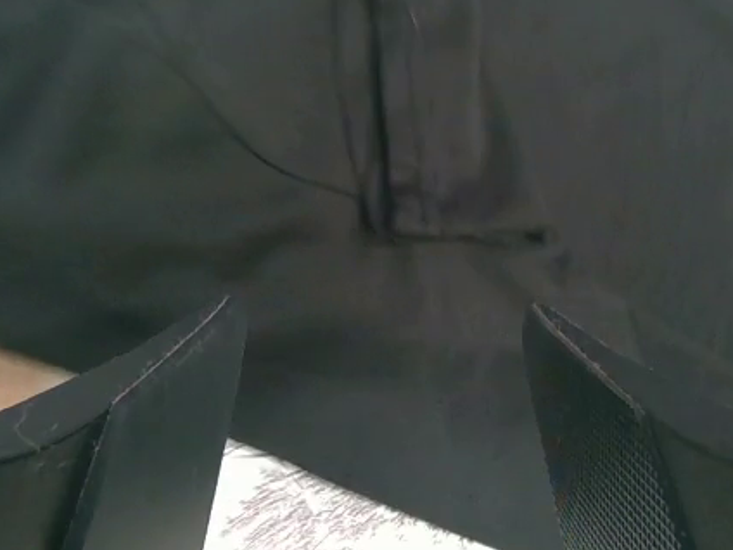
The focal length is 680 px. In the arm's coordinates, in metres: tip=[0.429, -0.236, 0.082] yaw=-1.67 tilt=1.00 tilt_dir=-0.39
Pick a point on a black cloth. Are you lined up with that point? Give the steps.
Black cloth: at (417, 125)
Going straight down, the gripper lands at: (297, 306)
Error right in the picture ≈ 0.038 m
Error up in the picture ≈ 0.058 m
Picture right, in the arm's axes = (cos(yaw), sin(yaw)) = (cos(-1.67), sin(-1.67)) = (-0.099, -0.995)
Picture up, in the arm's axes = (-sin(yaw), cos(yaw)) = (0.995, -0.099)
Move = error right * picture right + error up * picture up = 0.038 * (-0.099, -0.995) + 0.058 * (0.995, -0.099) = (0.054, -0.044) m
Target = tip + move = (0.429, -0.236) + (0.054, -0.044) = (0.483, -0.280) m
Length of the move = sqrt(0.054^2 + (-0.044)^2) = 0.070 m
Lined up (within 0.02 m)? 0.070 >= 0.02, so no
